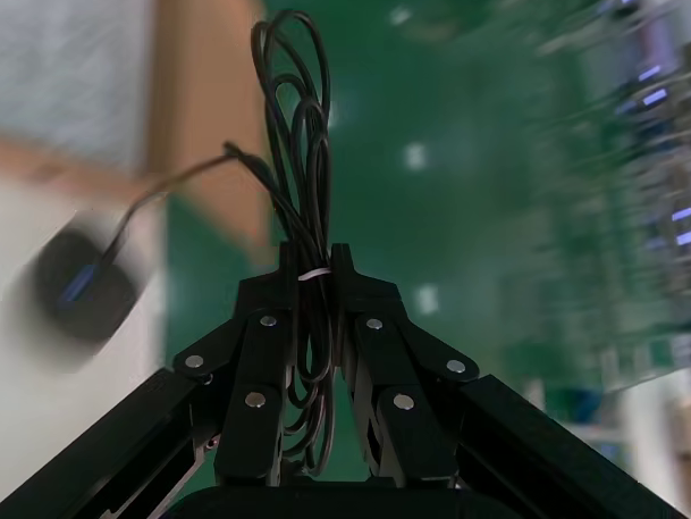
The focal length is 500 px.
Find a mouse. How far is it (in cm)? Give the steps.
Position in the image: (84, 289)
Opposite edges: (40, 252), (121, 325)
Size in the image = √((121 - 40)² + (325 - 252)²) = 109 px
Real size ≈ 8.1 cm
Distance from the camera = focal length · real size / size in the image = 500 · 8.1 / 109 = 37.2 cm
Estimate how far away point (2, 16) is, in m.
0.371
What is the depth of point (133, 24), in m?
0.437
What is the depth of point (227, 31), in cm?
49.6
